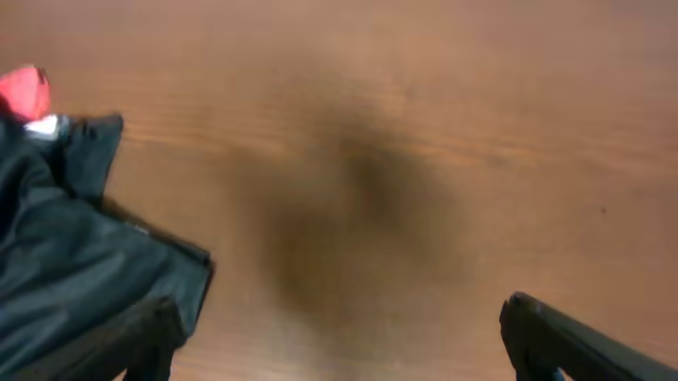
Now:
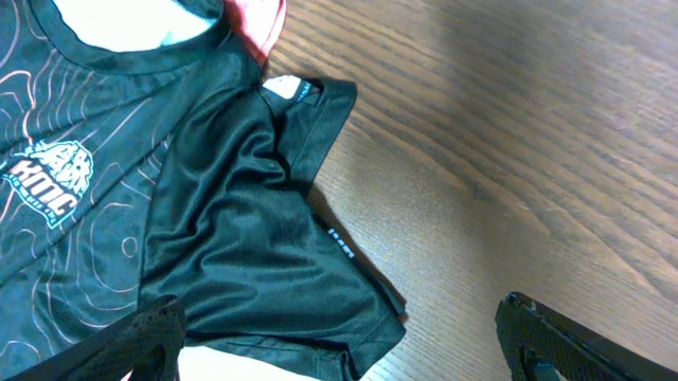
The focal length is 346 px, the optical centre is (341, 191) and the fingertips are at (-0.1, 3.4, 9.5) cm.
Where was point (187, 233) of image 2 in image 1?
out of view
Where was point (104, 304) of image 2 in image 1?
out of view
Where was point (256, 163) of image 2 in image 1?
[38, 195]
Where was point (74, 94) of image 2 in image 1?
out of view
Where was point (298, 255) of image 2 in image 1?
[96, 253]
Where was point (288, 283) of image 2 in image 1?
[95, 280]
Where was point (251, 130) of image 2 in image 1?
[23, 168]
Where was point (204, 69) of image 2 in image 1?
out of view
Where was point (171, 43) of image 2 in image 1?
out of view
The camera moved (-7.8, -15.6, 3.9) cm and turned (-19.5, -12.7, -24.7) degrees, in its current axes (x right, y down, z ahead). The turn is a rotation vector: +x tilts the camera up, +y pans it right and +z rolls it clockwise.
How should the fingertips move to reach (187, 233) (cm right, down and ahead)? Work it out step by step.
Same point in image 1: out of view, so can't triangulate
Depth by eye ≈ 24.4 cm
Right of the camera = (x - centre x) × depth / focal length = (187 - 341) × 24.4 / 346 = -10.9 cm
Down from the camera = (y - centre y) × depth / focal length = (233 - 191) × 24.4 / 346 = 3.0 cm
Offset = (right, down, depth) - fingertips = (-10.9, 3.0, 24.4) - (-0.1, 3.4, 9.5) = (-10.8, -0.4, 14.9) cm
Would closing now pinch that exact spot? no
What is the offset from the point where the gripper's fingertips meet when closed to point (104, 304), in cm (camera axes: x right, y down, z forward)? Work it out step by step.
Same point in image 1: out of view, so can't triangulate
Depth by eye ≈ 24.7 cm
Right of the camera ≈ -17.2 cm
Down from the camera ≈ 8.2 cm
Offset = (right, down, depth) - fingertips = (-17.2, 8.2, 24.7) - (-0.1, 3.4, 9.5) = (-17.1, 4.8, 15.2) cm
Would closing now pinch that exact spot? no
